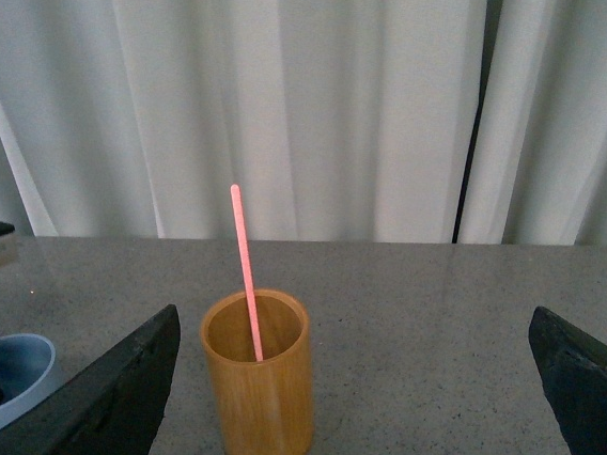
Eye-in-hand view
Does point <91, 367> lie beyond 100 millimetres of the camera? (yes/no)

no

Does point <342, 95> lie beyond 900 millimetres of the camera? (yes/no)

no

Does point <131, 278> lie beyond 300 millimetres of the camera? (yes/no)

yes

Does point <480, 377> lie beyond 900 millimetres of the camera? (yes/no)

no

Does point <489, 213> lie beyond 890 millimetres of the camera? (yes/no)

no

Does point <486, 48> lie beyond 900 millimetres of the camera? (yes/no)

no

